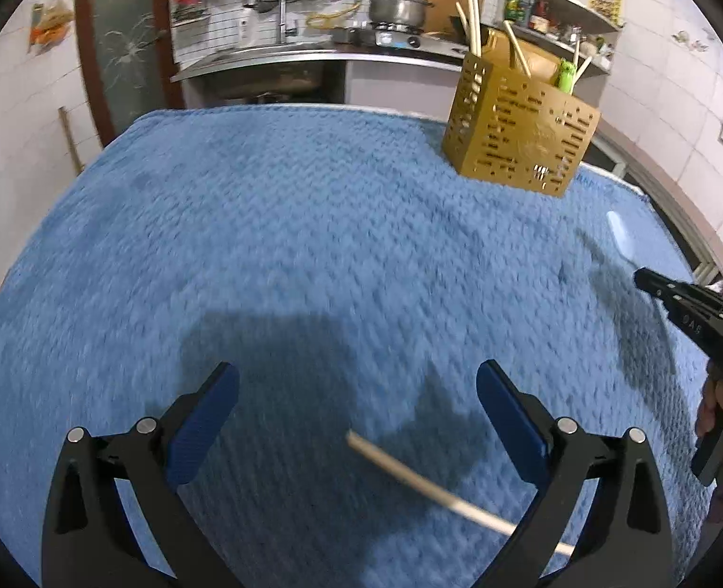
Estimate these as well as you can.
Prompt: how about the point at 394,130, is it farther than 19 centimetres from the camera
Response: yes

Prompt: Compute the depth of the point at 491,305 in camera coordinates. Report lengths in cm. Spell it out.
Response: eighteen centimetres

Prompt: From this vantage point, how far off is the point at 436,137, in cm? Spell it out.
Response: thirty-three centimetres

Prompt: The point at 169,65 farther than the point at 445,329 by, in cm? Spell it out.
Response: seventy-three centimetres

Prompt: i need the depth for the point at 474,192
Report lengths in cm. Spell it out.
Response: twenty-six centimetres

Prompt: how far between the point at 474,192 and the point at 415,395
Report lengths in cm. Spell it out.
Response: twenty-one centimetres

